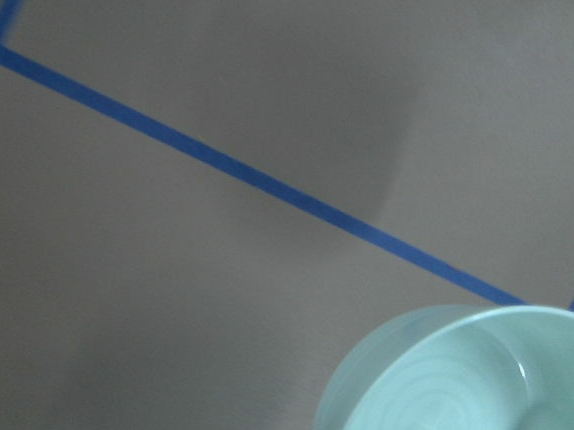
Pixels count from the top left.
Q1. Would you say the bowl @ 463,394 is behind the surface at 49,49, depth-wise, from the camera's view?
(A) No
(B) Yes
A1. A

